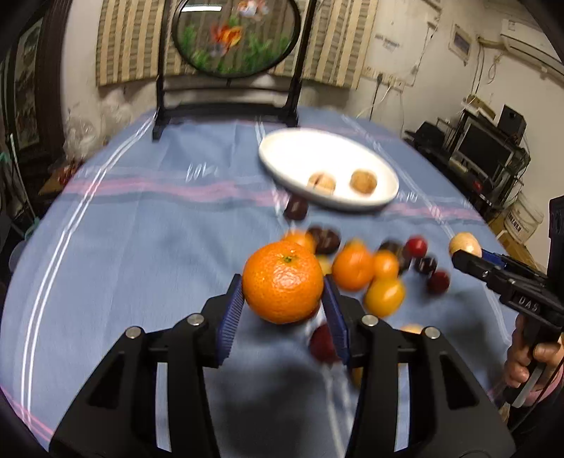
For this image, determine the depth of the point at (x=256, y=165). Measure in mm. About 356 mm
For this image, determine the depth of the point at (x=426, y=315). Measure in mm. About 194 mm
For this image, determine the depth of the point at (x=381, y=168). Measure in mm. About 397 mm
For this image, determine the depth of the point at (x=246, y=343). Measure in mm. About 158 mm
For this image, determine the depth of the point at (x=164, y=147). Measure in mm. About 374 mm
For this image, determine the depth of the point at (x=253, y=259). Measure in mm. About 121 mm
